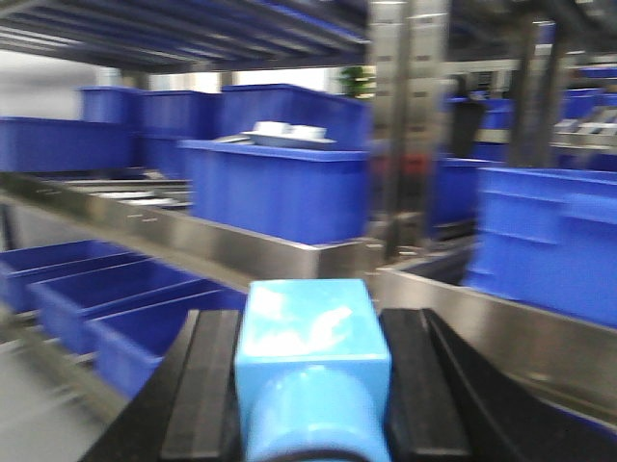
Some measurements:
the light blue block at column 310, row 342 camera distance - 100mm
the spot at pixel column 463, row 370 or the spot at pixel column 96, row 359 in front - The spot at pixel column 463, row 370
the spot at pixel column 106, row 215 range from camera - 1079mm
